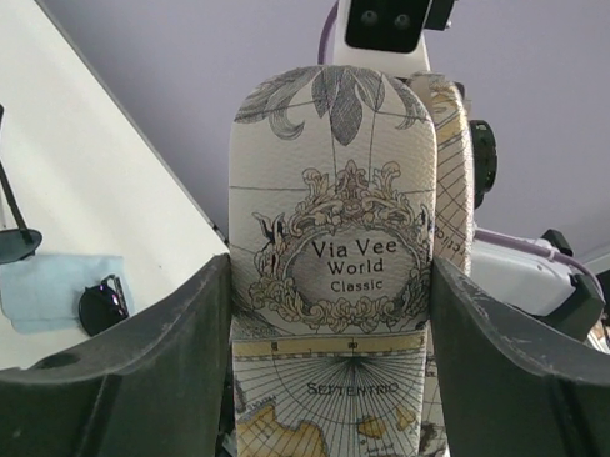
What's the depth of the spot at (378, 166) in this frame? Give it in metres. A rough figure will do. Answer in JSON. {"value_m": 0.13}
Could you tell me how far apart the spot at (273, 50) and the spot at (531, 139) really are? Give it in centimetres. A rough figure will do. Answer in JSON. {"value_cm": 42}
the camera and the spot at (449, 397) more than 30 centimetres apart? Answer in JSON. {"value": false}
